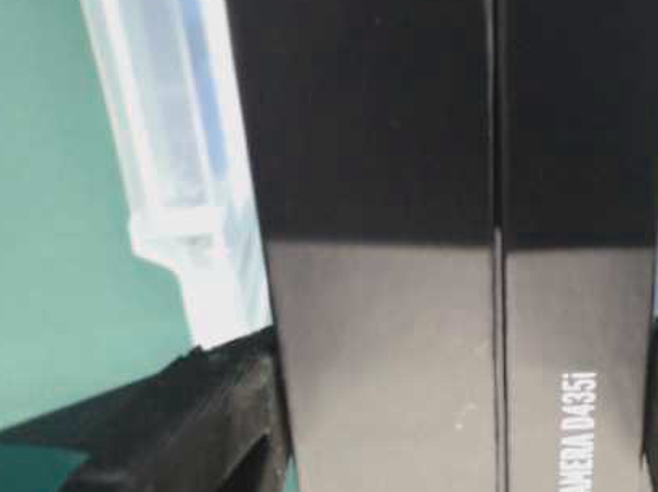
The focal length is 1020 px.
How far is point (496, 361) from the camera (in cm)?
15.0
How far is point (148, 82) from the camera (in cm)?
25.7
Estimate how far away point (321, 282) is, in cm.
14.3
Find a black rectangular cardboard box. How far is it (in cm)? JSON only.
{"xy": [363, 24], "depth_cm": 12.6}
